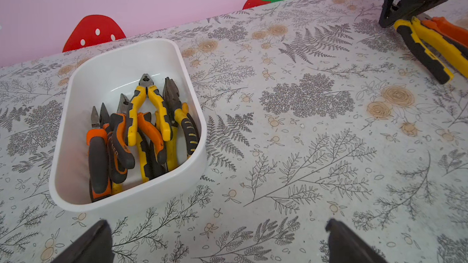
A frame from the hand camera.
Question: Is the storage box located at (125,205) positioned to the left or right of the gripper in this frame? Use a full sentence.
Answer: Relative to the end effector, the storage box located at (125,205) falls on the left.

Question: Let me know the depth of the yellow-handled pliers located at (442,51). Use a full sentence.
Answer: The range from the camera to the yellow-handled pliers located at (442,51) is 13.1 inches.

Question: What side-to-side motion aligns the claw with the yellow-handled pliers located at (442,51)? Use a full sentence.
Answer: Measured sideways from the fingers, the position of the yellow-handled pliers located at (442,51) is 12.8 inches to the right.

Question: Along the approach vector, what's the offset from the TCP to the storage box located at (125,205)? Use a full sentence.
Answer: Measured along the approach axis, the fingertips are short of the storage box located at (125,205) by 3.3 inches.

